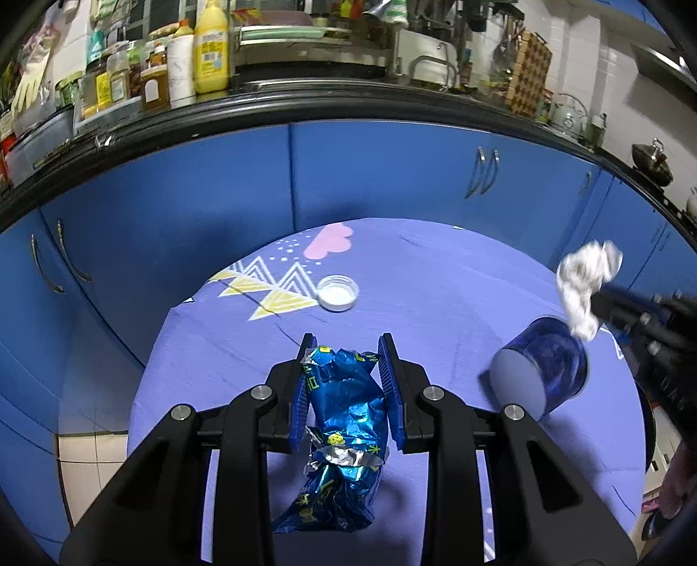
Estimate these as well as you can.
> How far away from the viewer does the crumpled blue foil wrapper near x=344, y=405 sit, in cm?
Approx. 8.4 centimetres.
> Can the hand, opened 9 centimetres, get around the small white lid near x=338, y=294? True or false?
True.
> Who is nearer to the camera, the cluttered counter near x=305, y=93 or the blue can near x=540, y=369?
The blue can.
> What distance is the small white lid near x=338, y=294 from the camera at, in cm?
Approx. 26.5 centimetres.
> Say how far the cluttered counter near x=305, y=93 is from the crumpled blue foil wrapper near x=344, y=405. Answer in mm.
Approx. 333 millimetres.
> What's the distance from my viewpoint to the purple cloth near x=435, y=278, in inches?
Approx. 12.0 inches.
